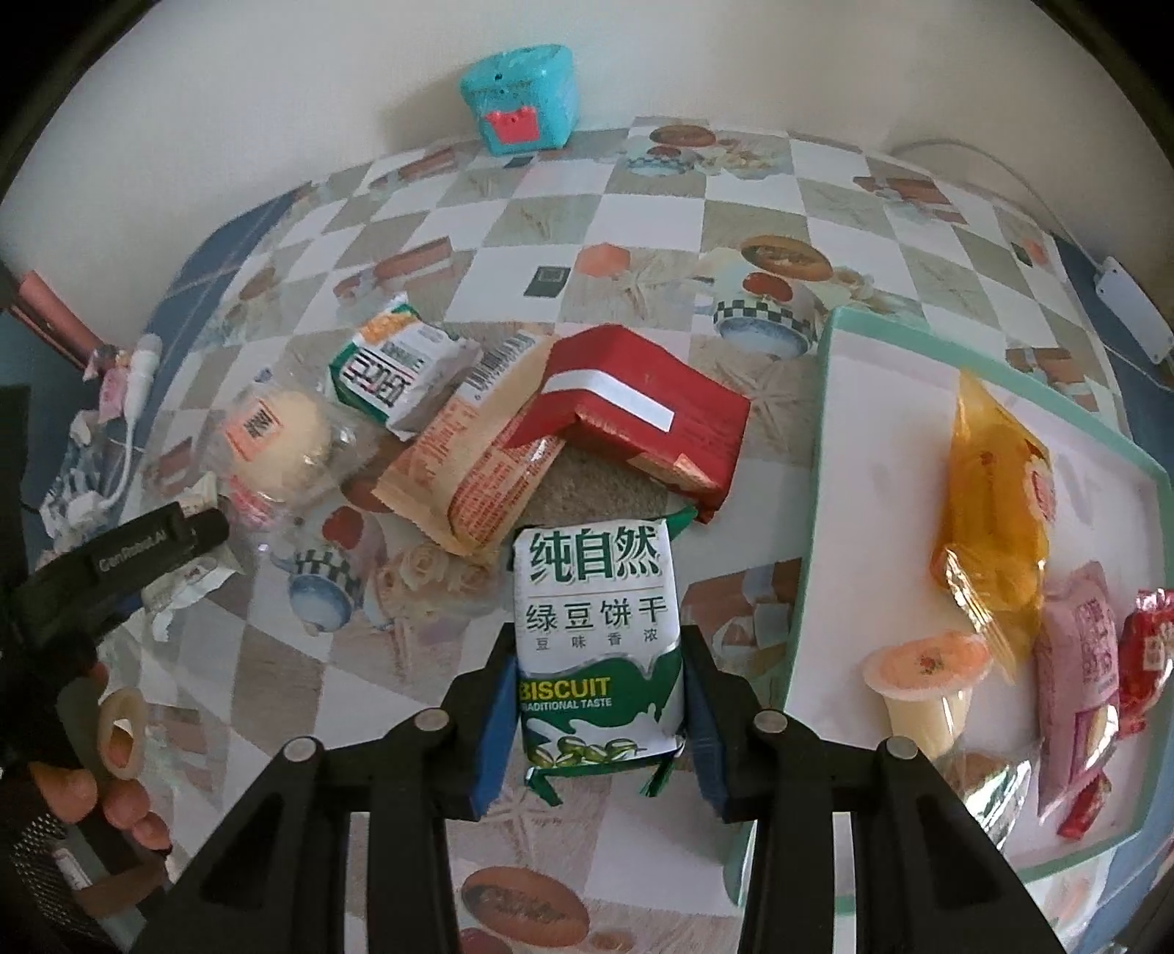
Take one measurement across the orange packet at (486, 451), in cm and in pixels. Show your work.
Real size ≈ 7.3 cm
Opposite edges: (425, 534), (541, 377)
Apparent size = √((541 - 425)² + (534 - 377)²) = 195 px
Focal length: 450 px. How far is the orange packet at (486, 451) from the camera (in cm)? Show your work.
Depth = focal length × real size / apparent size = 450 × 7.3 / 195 = 16.8 cm
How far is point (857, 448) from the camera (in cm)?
16.6
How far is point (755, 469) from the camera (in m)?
0.173
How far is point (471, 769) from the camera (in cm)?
6.8
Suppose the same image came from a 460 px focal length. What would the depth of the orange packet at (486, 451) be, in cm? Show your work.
Depth = focal length × real size / apparent size = 460 × 7.3 / 195 = 17.2 cm
